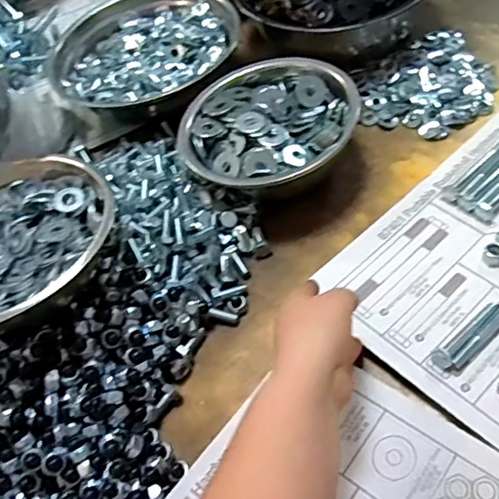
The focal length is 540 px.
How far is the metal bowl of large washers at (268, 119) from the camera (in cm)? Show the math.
Edges: (178, 127), (356, 127)
Real size ≈ 17.7 cm
Size in the image = 356 - 178 = 178 px
Distance = focal length × real size / size in the image = 540 × 17.7 / 178 = 53.7 cm
